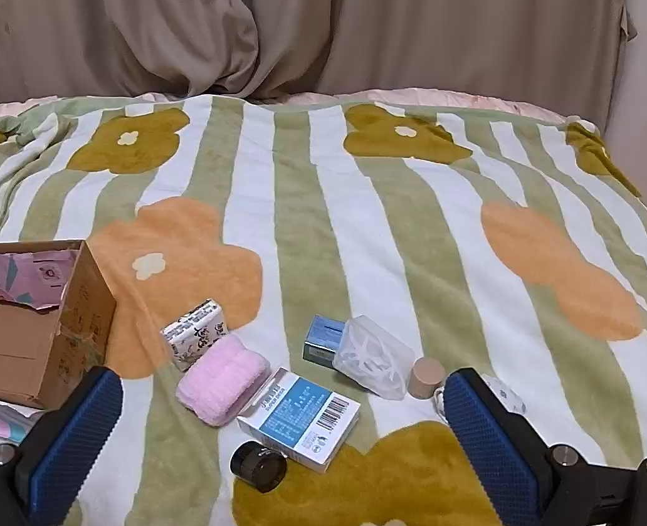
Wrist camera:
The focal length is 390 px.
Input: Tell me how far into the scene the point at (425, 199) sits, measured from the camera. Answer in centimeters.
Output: 47.6 cm from the camera.
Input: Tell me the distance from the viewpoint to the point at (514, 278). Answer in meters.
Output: Close to 0.398 m.
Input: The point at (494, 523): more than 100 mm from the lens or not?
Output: yes
